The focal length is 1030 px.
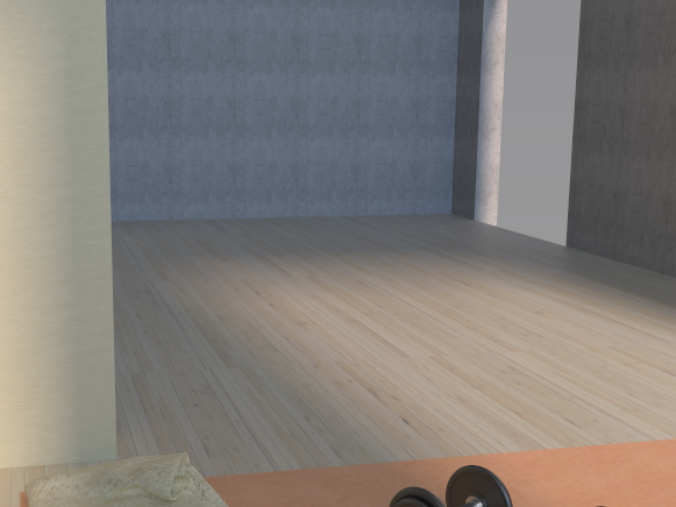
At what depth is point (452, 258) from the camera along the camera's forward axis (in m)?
6.24

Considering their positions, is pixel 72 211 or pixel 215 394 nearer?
pixel 72 211

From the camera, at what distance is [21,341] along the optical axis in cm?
260

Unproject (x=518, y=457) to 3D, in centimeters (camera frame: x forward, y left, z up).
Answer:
(281, -49, -55)

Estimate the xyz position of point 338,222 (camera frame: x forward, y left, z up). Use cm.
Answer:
(791, 0, 23)

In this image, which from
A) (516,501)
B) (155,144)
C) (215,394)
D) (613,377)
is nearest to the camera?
(516,501)

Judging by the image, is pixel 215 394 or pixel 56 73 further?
pixel 215 394

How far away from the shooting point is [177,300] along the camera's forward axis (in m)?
4.85

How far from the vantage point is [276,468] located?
106 inches

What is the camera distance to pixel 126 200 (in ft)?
25.7

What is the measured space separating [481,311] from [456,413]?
5.19 ft

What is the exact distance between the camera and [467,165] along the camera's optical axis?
830 centimetres

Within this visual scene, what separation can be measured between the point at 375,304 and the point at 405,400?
5.09ft

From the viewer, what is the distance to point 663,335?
4323 millimetres

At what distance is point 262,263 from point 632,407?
302 cm

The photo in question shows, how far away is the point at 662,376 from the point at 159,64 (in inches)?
201

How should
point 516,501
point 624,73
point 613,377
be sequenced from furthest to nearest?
point 624,73
point 613,377
point 516,501

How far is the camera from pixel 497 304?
4.91 m

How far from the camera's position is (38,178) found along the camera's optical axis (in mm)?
2554

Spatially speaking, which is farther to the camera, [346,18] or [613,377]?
[346,18]

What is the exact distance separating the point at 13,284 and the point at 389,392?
135 centimetres

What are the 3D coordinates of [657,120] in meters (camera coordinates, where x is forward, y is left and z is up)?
(5.84, -1.76, 0.73)

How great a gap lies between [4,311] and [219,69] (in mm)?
5525
